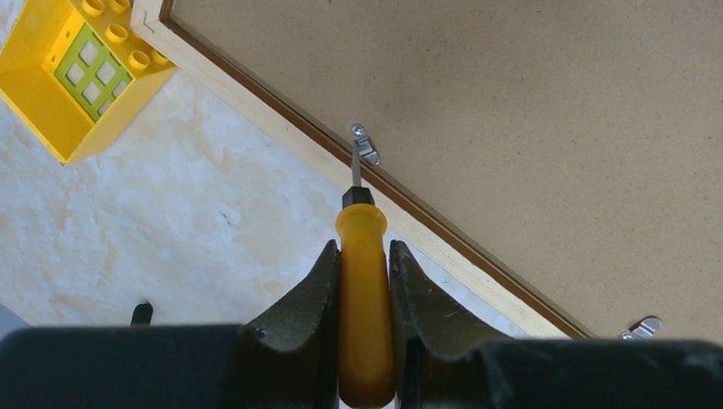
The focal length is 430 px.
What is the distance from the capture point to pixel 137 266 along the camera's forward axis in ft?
1.150

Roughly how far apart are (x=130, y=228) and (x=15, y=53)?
138 mm

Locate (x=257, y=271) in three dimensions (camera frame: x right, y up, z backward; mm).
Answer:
(-73, -47, -304)

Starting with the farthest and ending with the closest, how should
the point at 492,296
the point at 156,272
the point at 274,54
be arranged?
1. the point at 156,272
2. the point at 492,296
3. the point at 274,54

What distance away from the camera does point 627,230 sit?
19.0 cm

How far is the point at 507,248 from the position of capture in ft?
0.715

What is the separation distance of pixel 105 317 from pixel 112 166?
0.599ft

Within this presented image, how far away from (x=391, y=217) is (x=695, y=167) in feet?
0.458

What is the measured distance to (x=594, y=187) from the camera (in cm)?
18.6

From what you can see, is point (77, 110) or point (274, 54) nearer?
point (274, 54)

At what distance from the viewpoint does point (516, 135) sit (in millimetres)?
188

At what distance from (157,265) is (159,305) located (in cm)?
4.7

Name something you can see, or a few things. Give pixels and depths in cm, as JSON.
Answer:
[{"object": "yellow toy block", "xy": [27, 71], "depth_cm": 25.5}, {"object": "small metal clip", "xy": [365, 143], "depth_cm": 21.7}, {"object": "small screwdriver", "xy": [363, 306], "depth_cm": 11.3}]

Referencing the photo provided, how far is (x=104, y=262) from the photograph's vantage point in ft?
1.198

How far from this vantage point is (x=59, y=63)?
26.3 centimetres

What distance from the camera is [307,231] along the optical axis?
269mm

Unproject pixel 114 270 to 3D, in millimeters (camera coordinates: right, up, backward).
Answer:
(-209, -56, -366)

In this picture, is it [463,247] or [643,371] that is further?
[463,247]
